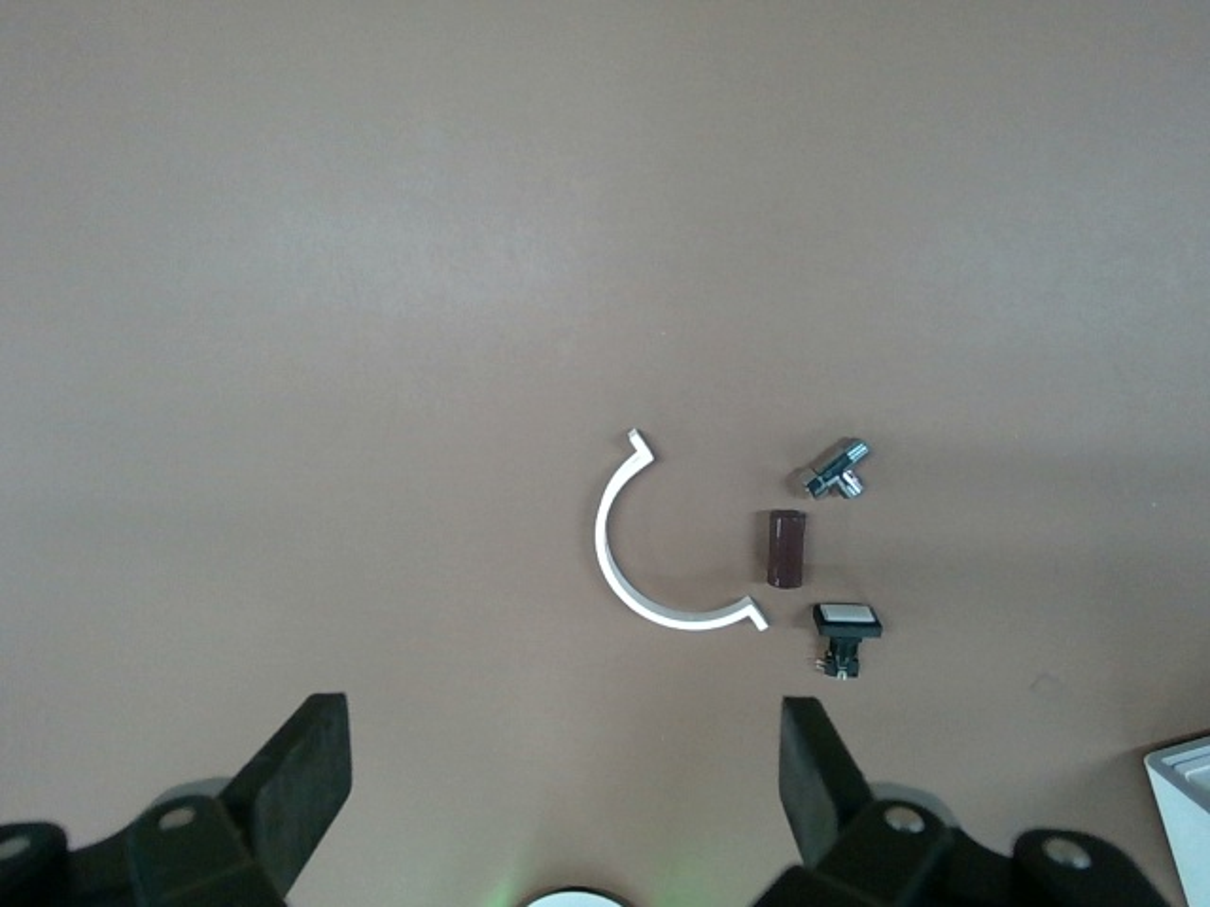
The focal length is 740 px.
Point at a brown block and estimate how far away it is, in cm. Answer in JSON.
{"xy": [783, 543], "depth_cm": 60.1}
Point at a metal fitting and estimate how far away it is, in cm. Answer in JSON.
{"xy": [834, 465], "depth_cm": 59.1}
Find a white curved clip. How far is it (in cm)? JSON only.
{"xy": [626, 592], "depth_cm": 61.7}
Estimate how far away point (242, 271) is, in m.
0.61
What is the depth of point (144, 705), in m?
0.69
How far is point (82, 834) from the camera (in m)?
0.72
